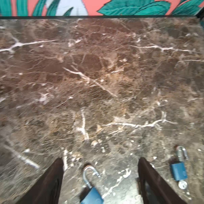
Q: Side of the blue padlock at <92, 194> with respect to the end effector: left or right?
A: Left
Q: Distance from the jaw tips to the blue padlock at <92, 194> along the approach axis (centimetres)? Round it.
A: About 6 centimetres
